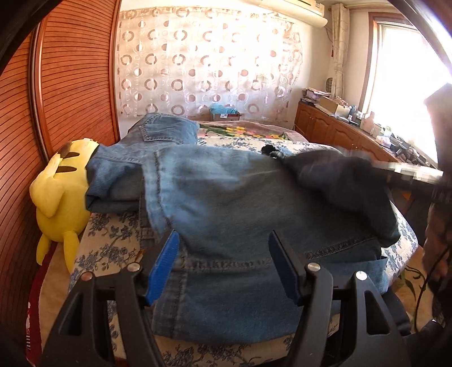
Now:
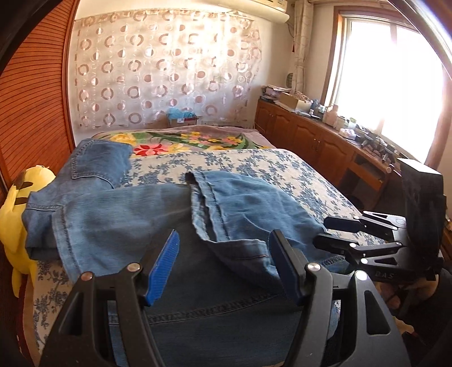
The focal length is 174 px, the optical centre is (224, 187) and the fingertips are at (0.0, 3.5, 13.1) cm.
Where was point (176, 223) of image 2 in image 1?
[264, 182]
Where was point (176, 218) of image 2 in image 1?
[263, 178]
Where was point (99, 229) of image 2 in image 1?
[190, 178]
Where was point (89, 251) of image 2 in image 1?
[177, 198]
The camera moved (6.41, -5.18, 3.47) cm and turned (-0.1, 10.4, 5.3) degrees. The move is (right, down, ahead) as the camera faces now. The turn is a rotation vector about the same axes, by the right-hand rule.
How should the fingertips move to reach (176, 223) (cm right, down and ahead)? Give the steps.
Match in image 1: (264, 182)
Lens distortion: small
With the camera's turn undone = (264, 182) rotated by (0.1, -10.4, -5.3) degrees = (231, 180)
Disparity in x = 231 - 176 = 55 px
Pixels from centre = 231 - 224 = 7 px
Depth = (focal length * move right - pixels from centre * move ahead) / disparity = (174 * 6.41 - 7 * 3.47) / 55 = (1115.34 - 24.29) / 55 = 1091.05 / 55 = 19.8 cm
Right of the camera ≈ -5.6 cm
Down from the camera ≈ 4.3 cm
From the fingertips = (right, down, depth) - fingertips = (-5.6, 4.3, 19.8) - (0.0, 3.5, 13.1) = (-5.6, 0.8, 6.7) cm
Would the fingertips close on that exact spot? no
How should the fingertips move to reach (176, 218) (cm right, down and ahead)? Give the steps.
Match in image 1: (263, 178)
Lens distortion: small
With the camera's turn undone = (263, 178) rotated by (0.1, -10.4, -5.3) degrees = (230, 176)
Disparity in x = 230 - 176 = 54 px
Pixels from centre = 230 - 224 = 6 px
Depth = (focal length * move right - pixels from centre * move ahead) / disparity = (174 * 6.41 - 6 * 3.47) / 54 = (1115.34 - 20.82) / 54 = 1094.52 / 54 = 20.3 cm
Right of the camera ≈ -5.9 cm
Down from the camera ≈ 3.8 cm
From the fingertips = (right, down, depth) - fingertips = (-5.9, 3.8, 20.3) - (0.0, 3.5, 13.1) = (-5.9, 0.3, 7.2) cm
Would the fingertips close on that exact spot? no
